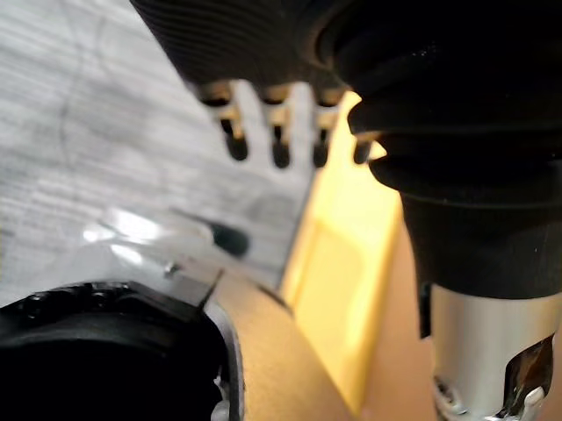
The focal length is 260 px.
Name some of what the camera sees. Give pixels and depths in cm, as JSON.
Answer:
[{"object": "grey floor", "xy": [79, 132], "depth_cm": 49.5}]

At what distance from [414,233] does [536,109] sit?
3.4cm

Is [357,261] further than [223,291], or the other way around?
[357,261]

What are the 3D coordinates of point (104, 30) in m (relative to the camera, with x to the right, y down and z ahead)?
(-0.354, -0.362, 0.507)

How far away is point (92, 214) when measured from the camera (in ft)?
1.650

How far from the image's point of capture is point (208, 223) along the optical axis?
57.1cm

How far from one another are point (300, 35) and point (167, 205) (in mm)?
541

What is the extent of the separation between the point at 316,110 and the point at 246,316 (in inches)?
4.04

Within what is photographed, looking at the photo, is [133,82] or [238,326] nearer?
[238,326]

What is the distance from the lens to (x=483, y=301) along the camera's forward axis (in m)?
0.059

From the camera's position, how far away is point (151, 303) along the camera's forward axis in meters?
0.102

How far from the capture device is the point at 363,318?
0.462 metres

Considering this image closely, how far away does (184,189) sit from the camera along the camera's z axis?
1.820 feet

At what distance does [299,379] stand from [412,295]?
15.66 inches

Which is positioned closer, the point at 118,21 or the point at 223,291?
the point at 223,291

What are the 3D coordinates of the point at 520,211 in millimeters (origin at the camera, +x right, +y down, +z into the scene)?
(44, -1, 51)

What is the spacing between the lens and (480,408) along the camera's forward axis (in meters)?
0.064

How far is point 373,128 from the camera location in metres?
0.064
